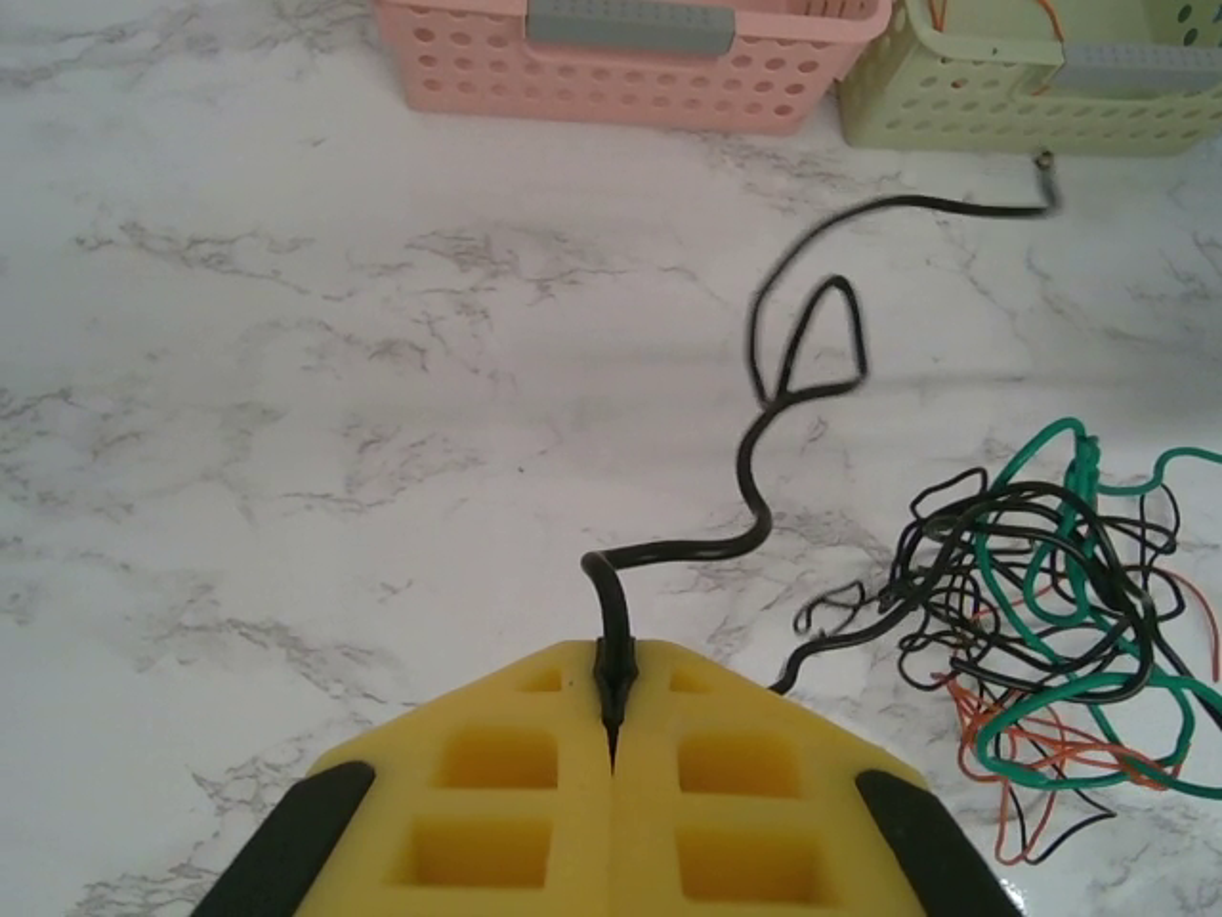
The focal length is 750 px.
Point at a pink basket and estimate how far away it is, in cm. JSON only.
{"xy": [468, 58], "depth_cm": 30.9}
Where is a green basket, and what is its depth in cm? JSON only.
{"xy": [1131, 86], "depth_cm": 31.8}
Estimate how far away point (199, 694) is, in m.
0.283
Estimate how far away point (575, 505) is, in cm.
31.8
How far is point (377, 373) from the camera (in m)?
0.320
